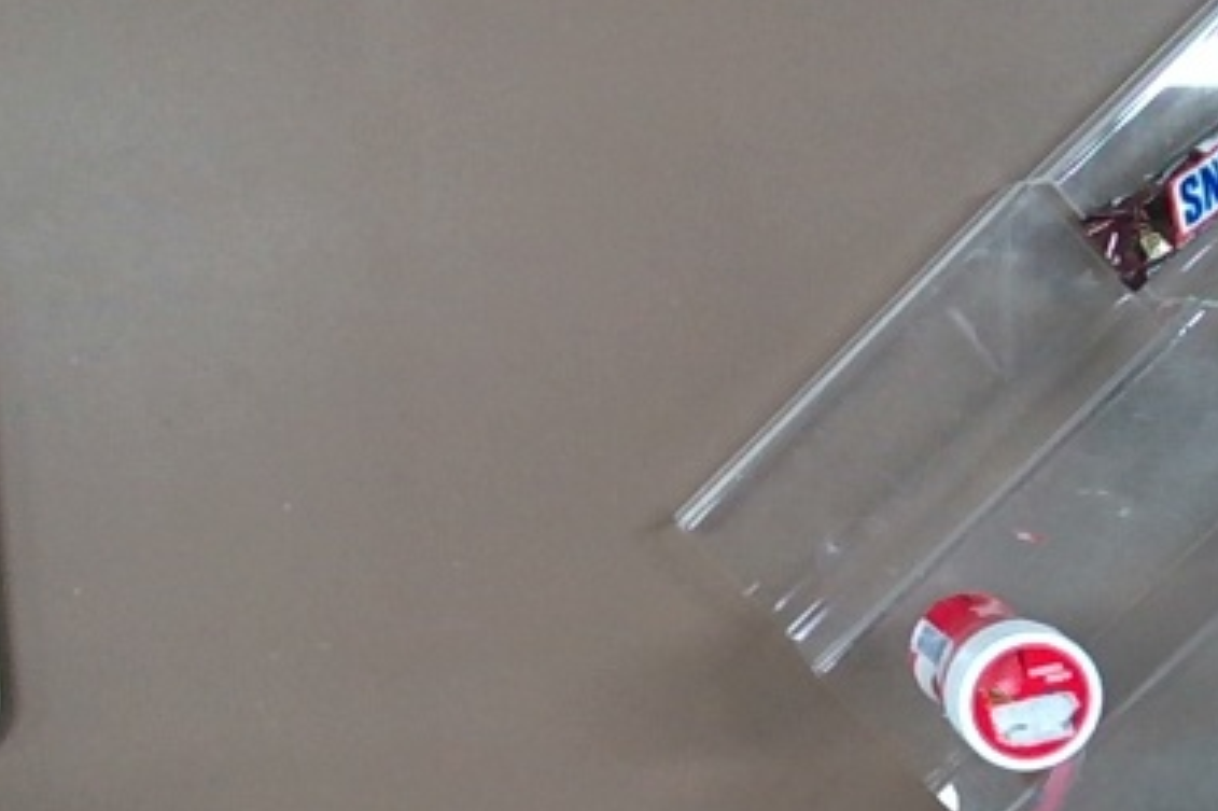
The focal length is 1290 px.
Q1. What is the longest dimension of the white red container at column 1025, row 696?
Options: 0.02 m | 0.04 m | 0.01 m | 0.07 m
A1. 0.07 m

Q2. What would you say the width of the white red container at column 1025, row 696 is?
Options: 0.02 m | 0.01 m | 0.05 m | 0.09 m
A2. 0.05 m

